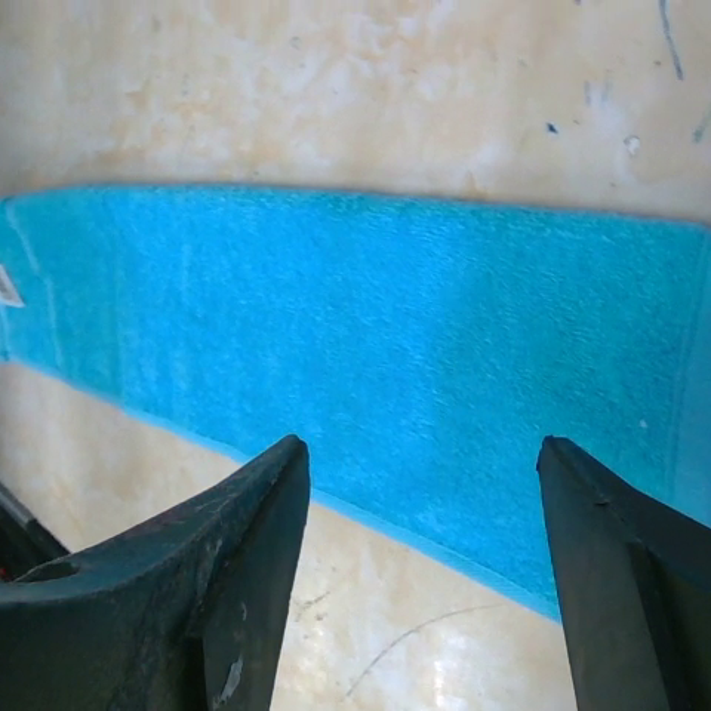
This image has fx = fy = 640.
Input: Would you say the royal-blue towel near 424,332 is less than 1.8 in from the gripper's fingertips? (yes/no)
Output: no
